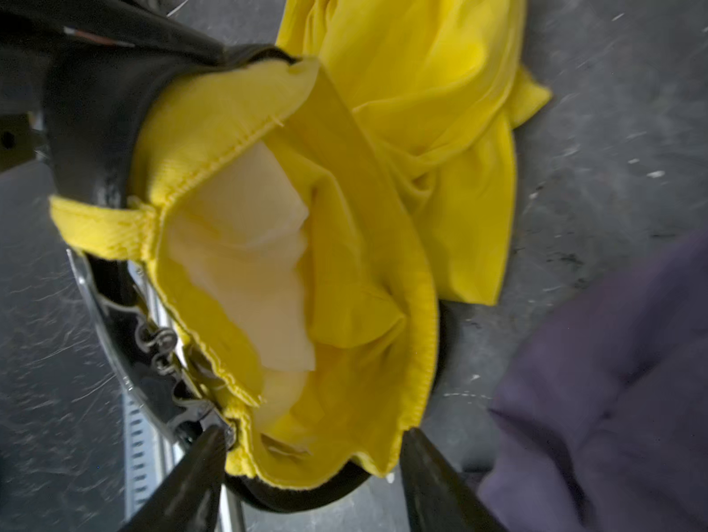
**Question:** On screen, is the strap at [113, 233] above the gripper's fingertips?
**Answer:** yes

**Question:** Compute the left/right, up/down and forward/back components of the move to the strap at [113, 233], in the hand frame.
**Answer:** left 0.054m, then up 0.060m, then forward 0.011m

